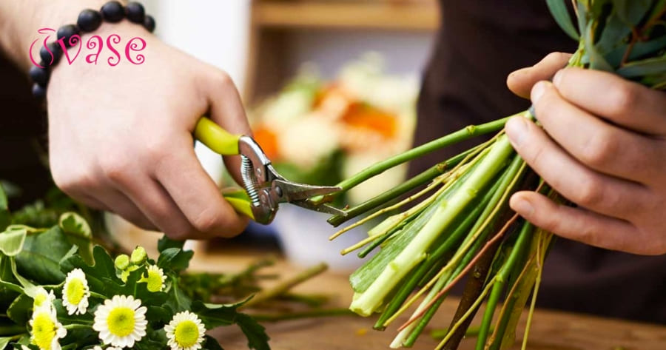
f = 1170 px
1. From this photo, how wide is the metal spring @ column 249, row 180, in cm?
0.8
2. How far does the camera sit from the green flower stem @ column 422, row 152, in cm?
59.9
